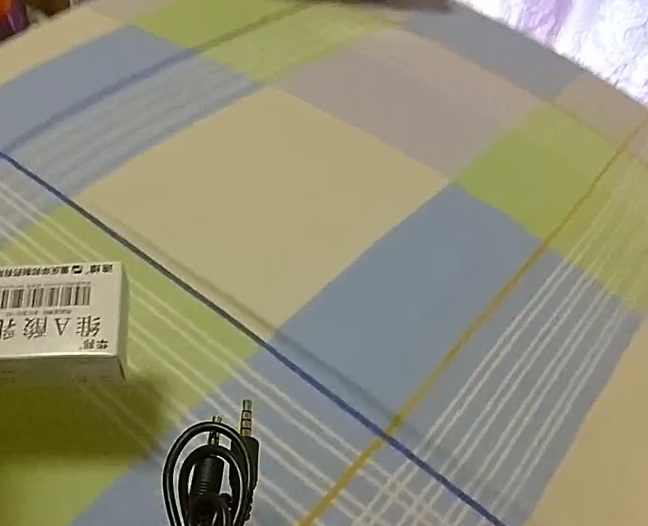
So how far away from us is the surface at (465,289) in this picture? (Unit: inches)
Its depth is about 13 in.

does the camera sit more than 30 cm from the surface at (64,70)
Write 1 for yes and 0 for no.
1

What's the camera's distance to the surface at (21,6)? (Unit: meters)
About 0.96 m.

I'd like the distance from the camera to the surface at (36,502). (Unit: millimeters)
Roughly 207 mm.

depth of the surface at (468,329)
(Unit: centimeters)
Somewhere near 30 cm.

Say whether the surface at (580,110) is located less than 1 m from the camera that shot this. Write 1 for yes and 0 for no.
1

